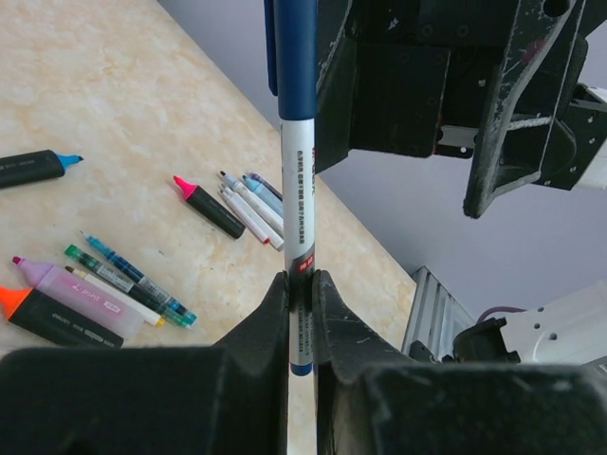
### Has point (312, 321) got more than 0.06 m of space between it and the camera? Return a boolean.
True

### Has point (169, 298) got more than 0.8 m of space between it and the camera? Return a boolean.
False

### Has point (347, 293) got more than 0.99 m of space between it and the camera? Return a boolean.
False

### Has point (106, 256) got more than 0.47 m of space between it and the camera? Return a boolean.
False

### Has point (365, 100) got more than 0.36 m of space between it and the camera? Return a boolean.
False

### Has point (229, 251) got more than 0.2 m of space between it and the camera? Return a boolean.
True

